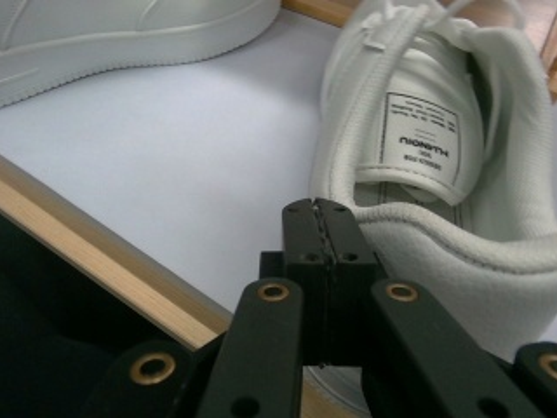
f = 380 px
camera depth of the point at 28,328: 0.24 meters
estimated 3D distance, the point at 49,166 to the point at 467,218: 0.24 meters
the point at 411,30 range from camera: 0.17 meters
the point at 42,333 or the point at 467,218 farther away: the point at 42,333
